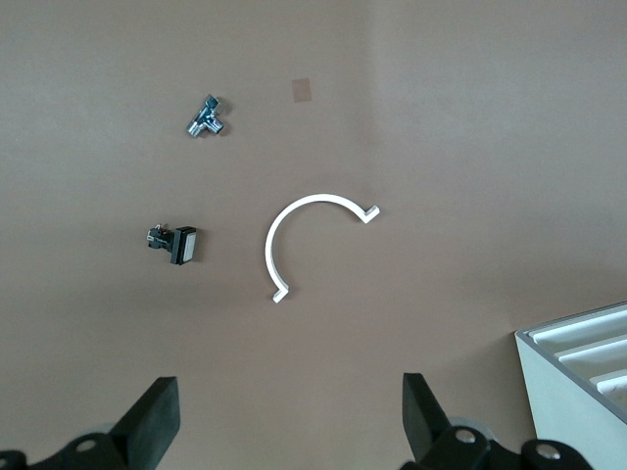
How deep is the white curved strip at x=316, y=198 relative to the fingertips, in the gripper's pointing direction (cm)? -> About 37.8 centimetres.
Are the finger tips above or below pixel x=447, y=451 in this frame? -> In the frame, the finger tips are above pixel x=447, y=451.
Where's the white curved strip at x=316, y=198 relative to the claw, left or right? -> Confirmed: right.
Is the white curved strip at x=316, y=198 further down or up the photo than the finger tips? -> In the photo, the white curved strip at x=316, y=198 appears further up.
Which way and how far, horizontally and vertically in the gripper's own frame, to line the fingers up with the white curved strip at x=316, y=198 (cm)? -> The gripper should go 1.0 centimetres to the right and 8.7 centimetres up.
